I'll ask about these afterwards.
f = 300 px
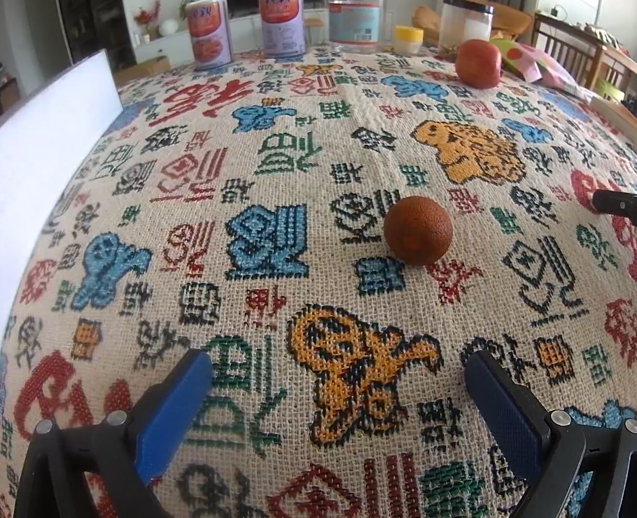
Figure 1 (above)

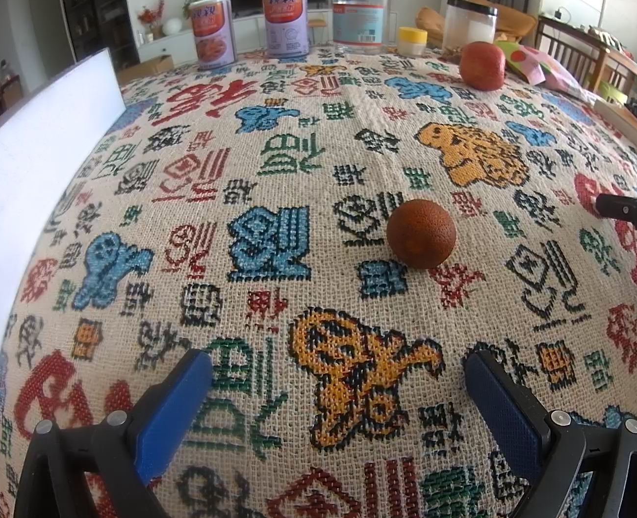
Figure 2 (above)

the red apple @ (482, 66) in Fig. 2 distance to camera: 26 centimeters
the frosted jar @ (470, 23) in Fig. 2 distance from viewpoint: 32 centimeters
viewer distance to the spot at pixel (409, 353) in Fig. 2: 11 centimeters
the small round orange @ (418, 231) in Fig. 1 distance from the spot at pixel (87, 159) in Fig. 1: 33 centimeters
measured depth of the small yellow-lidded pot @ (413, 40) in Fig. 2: 36 centimeters
